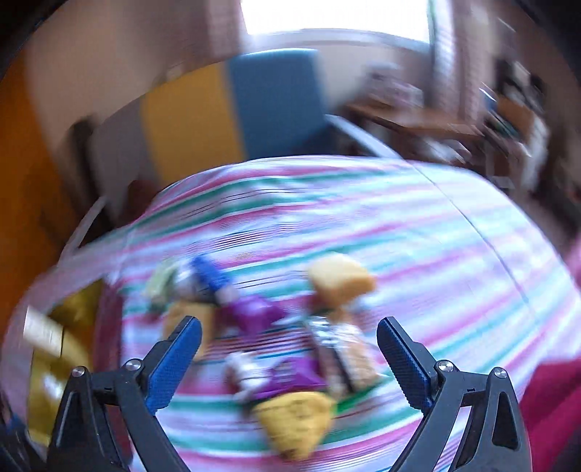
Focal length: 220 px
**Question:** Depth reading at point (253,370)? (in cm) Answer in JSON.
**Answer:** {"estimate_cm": 19.0}

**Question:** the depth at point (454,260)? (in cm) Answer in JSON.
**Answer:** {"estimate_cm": 25.6}

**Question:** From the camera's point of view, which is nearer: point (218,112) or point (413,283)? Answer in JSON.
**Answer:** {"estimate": "point (413,283)"}

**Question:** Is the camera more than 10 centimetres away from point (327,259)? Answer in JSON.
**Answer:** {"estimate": true}

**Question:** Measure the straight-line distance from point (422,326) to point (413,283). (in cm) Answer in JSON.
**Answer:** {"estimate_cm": 6.0}

